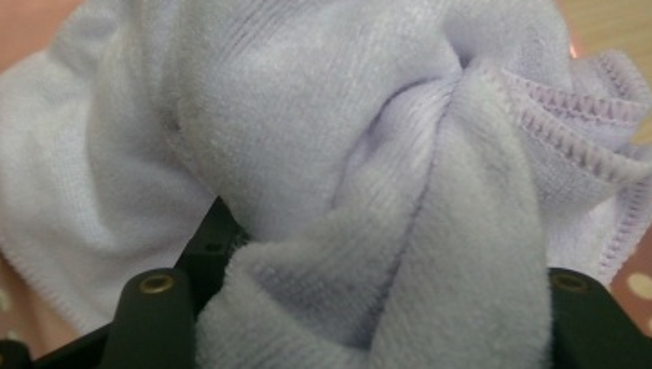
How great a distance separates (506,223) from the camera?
64mm

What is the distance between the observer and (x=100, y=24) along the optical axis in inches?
5.50

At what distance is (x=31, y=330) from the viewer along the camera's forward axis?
12.3cm

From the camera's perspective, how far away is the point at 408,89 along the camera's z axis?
2.99 inches

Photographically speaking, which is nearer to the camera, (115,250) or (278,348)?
(278,348)

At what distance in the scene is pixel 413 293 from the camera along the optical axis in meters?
0.06

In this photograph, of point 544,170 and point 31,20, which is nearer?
point 544,170

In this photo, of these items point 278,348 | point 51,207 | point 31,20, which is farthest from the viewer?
point 31,20

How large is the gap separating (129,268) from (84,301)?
18 millimetres

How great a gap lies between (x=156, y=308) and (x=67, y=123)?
0.317 feet

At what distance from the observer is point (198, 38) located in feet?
0.24

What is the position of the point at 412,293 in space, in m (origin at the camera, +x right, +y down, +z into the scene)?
(0.013, 0.017, 0.062)

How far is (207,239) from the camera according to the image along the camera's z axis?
82 millimetres

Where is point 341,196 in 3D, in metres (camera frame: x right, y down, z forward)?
(0.003, 0.002, 0.072)

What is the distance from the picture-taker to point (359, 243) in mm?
65

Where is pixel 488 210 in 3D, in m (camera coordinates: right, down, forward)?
(0.026, 0.004, 0.065)

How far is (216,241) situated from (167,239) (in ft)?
0.16

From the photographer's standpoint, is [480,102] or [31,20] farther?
[31,20]

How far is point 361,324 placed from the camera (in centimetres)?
6.7

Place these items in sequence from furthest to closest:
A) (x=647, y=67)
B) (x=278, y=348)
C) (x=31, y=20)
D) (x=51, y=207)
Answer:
1. (x=647, y=67)
2. (x=31, y=20)
3. (x=51, y=207)
4. (x=278, y=348)

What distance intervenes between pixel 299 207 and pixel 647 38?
316 mm

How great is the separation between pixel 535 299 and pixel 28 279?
144 mm
